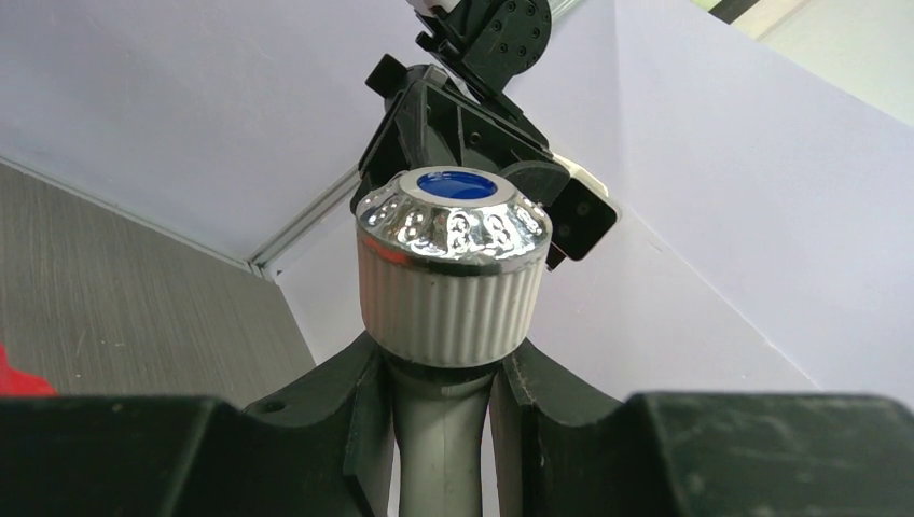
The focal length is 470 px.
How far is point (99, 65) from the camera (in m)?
0.595
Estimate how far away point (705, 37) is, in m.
0.793
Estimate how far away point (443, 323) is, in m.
0.089
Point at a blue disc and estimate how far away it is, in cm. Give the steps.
Position in the image: (452, 183)
Opposite edges: (418, 185), (496, 185)
Size in the image = 496 - 418 = 78 px
True size ~ 1.7 cm
Distance from the camera = focal length * true size / size in the image = 470 * 1.7 / 78 = 10.2 cm
